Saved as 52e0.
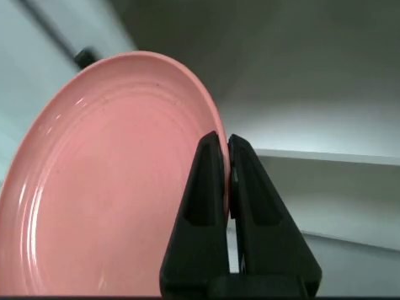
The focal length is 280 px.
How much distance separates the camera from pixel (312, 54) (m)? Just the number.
0.382
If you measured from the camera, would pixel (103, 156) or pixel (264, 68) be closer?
pixel (103, 156)
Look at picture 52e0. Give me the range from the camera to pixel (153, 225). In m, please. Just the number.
0.141
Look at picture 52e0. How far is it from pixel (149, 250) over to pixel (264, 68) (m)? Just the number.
0.336
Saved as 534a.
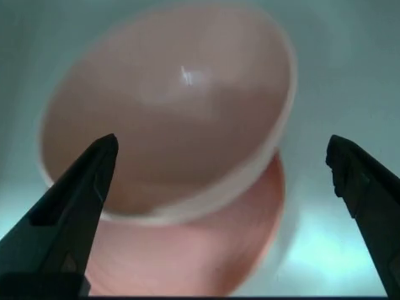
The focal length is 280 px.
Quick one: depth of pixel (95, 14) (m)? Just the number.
0.349
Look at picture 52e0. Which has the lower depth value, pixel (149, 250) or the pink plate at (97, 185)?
pixel (149, 250)
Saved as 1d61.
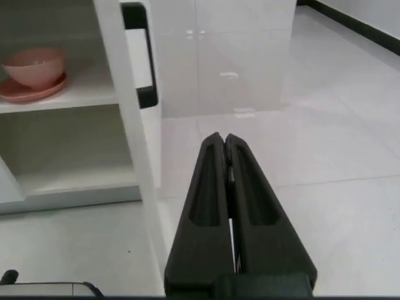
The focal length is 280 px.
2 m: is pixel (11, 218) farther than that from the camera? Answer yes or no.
No.
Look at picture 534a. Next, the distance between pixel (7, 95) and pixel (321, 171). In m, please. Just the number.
0.338
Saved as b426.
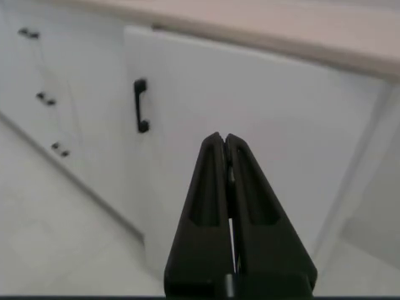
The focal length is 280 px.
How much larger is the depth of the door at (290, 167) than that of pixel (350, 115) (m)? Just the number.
0.094
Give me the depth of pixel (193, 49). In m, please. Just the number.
0.461
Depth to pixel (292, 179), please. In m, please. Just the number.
0.435
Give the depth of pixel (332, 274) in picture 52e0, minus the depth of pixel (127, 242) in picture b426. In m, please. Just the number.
-0.380
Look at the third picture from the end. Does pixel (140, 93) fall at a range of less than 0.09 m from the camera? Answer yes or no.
No.
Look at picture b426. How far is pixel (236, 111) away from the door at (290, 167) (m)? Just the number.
0.125
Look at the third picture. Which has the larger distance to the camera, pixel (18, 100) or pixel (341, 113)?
pixel (341, 113)
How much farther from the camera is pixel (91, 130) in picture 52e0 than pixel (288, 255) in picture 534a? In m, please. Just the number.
0.035
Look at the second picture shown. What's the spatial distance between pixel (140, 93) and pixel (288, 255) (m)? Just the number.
0.142
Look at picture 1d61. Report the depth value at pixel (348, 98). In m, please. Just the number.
1.399
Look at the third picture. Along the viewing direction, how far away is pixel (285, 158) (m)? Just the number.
1.082
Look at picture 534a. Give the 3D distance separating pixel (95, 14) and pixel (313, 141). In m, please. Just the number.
0.317
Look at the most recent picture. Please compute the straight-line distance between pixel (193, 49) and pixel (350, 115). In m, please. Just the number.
0.266
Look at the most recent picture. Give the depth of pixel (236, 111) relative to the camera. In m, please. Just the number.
0.456
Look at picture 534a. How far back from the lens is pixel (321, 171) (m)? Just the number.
0.163
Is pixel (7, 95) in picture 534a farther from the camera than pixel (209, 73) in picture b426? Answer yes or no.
No.
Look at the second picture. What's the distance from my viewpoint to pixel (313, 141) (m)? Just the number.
0.174
